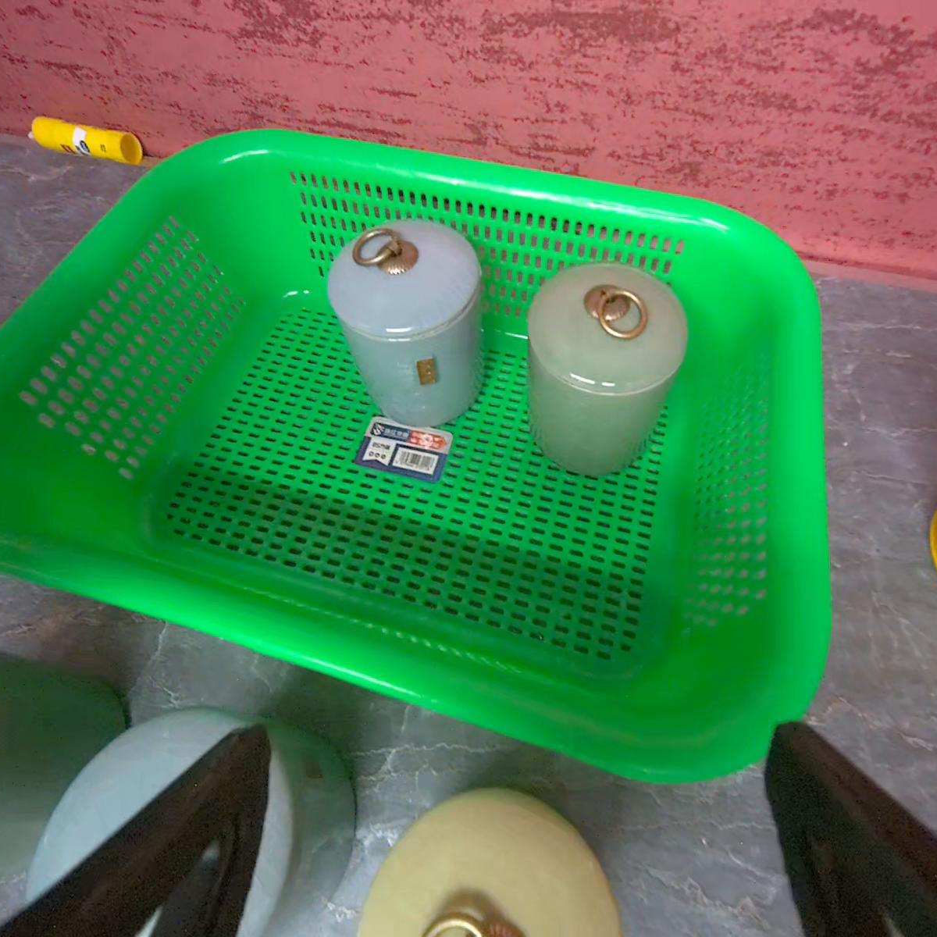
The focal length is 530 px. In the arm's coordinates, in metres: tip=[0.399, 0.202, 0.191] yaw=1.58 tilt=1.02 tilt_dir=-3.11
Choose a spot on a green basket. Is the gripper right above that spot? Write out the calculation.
Green basket: pixel (599, 616)
Going straight down, the gripper lands at: (520, 782)
Gap right in the picture ≈ 0.042 m
Gap up in the picture ≈ 0.075 m
Picture right, in the arm's axes = (cos(yaw), sin(yaw)) = (cos(1.58), sin(1.58)) = (-0.009, 1.000)
Picture up, in the arm's axes = (-sin(yaw), cos(yaw)) = (-1.000, -0.009)
Move = gap right × picture right + gap up × picture up = 0.042 × (-0.009, 1.000) + 0.075 × (-1.000, -0.009) = (-0.075, 0.041) m
New position = tip + move = (0.399, 0.202) + (-0.075, 0.041) = (0.324, 0.243) m
Length of the move = √((-0.075)² + 0.041²) = 0.085 m
Lined up (within 0.02 m)? 0.085 ≥ 0.02, so no
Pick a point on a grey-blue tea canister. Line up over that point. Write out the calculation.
Grey-blue tea canister: pixel (406, 275)
Going straight down, the gripper lands at: (520, 782)
Gap right in the picture ≈ -0.055 m
Gap up in the picture ≈ 0.205 m
Picture right, in the arm's axes = (cos(yaw), sin(yaw)) = (cos(1.58), sin(1.58)) = (-0.009, 1.000)
Picture up, in the arm's axes = (-sin(yaw), cos(yaw)) = (-1.000, -0.009)
Move = gap right × picture right + gap up × picture up = -0.055 × (-0.009, 1.000) + 0.205 × (-1.000, -0.009) = (-0.205, -0.057) m
New position = tip + move = (0.399, 0.202) + (-0.205, -0.057) = (0.194, 0.145) m
Length of the move = √((-0.205)² + (-0.057)²) = 0.213 m
Lined up before moving (within 0.02 m)? 0.213 ≥ 0.02, so no
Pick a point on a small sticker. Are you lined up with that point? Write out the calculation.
Small sticker: pixel (406, 450)
Going straight down, the gripper lands at: (520, 782)
Gap right in the picture ≈ -0.070 m
Gap up in the picture ≈ 0.169 m
Picture right, in the arm's axes = (cos(yaw), sin(yaw)) = (cos(1.58), sin(1.58)) = (-0.009, 1.000)
Picture up, in the arm's axes = (-sin(yaw), cos(yaw)) = (-1.000, -0.009)
Move = gap right × picture right + gap up × picture up = -0.070 × (-0.009, 1.000) + 0.169 × (-1.000, -0.009) = (-0.168, -0.072) m
New position = tip + move = (0.399, 0.202) + (-0.168, -0.072) = (0.231, 0.130) m
Length of the move = √((-0.168)² + (-0.072)²) = 0.183 m
Lined up (within 0.02 m)? 0.183 ≥ 0.02, so no
